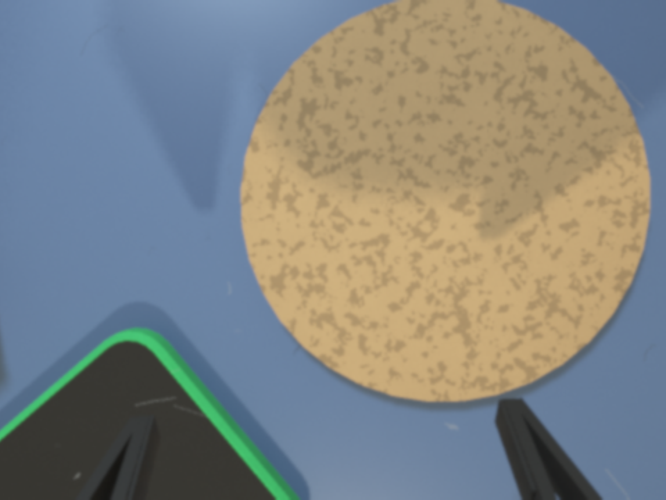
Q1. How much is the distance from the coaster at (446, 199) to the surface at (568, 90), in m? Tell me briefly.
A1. The Euclidean distance from the coaster at (446, 199) to the surface at (568, 90) measures 0.040 metres.

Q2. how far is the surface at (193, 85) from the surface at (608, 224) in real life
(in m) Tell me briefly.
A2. Going straight from the surface at (608, 224) to the surface at (193, 85) covers 0.112 metres.

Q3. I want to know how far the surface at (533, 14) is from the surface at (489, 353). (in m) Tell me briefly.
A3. Going straight from the surface at (533, 14) to the surface at (489, 353) covers 0.085 metres.

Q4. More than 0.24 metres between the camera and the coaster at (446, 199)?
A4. No.

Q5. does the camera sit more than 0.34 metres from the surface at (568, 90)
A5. No.

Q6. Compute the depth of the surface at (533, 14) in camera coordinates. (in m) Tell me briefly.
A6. The range from the camera to the surface at (533, 14) is 0.138 metres.

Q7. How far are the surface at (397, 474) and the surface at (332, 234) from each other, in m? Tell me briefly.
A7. The 3D distance between the surface at (397, 474) and the surface at (332, 234) comes to 0.066 metres.

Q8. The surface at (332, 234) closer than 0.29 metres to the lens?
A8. Yes.

